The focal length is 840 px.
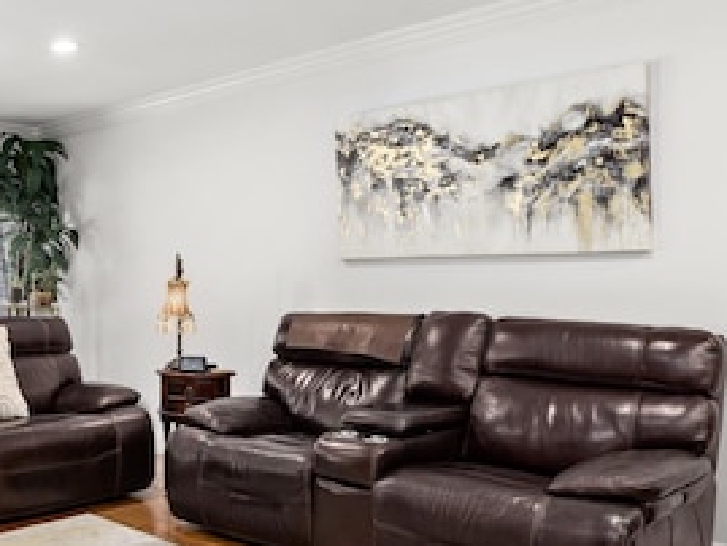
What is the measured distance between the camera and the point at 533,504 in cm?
290

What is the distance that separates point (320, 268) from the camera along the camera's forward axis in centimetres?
479

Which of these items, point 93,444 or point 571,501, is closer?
point 571,501

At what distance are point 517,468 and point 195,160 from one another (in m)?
2.89

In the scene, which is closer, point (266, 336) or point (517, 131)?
point (517, 131)

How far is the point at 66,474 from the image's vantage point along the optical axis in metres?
3.92

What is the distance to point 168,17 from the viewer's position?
3946 millimetres

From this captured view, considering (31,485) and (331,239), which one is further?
(331,239)

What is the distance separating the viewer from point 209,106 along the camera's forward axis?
531 centimetres

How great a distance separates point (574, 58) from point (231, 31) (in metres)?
1.58

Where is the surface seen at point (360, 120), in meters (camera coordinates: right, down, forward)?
(-0.04, -0.80, 4.59)

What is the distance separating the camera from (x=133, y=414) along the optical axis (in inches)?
171

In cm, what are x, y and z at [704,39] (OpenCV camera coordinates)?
(127, -90, 371)

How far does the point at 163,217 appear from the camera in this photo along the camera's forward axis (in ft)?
18.2

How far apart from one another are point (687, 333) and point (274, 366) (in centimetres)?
188

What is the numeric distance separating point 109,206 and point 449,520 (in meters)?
3.82

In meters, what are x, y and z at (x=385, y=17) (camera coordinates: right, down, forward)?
(0.07, -1.22, 4.19)

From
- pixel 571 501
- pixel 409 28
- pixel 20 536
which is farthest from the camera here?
pixel 409 28

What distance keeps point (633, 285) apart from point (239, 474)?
71.9 inches

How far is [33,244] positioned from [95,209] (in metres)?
0.53

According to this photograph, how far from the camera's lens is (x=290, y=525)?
346 centimetres

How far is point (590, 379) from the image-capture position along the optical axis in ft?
11.6

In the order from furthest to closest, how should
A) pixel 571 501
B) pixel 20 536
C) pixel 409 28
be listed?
pixel 409 28 > pixel 20 536 > pixel 571 501
